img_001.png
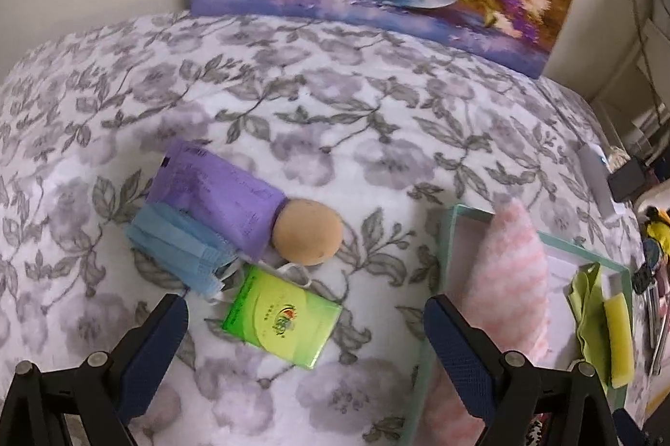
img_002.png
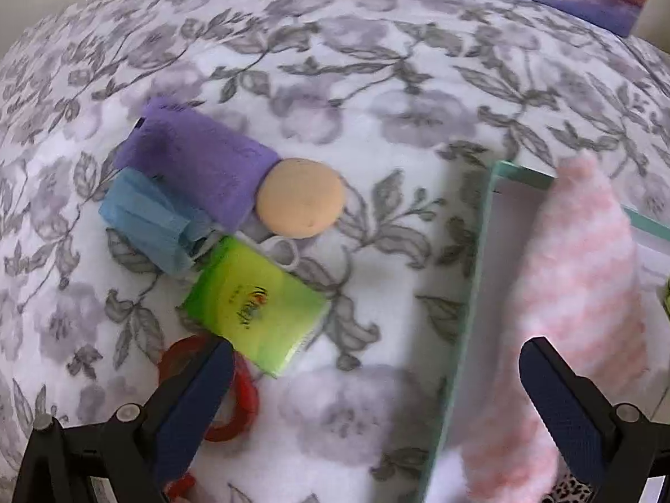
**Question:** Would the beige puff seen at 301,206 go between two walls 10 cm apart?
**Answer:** yep

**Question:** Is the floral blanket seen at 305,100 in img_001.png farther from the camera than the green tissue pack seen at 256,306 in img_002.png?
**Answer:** yep

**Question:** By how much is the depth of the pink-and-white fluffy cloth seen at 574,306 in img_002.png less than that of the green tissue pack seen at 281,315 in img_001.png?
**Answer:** 2.7 cm

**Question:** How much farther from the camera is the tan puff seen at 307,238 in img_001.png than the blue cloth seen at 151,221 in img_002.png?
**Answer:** 4.3 cm

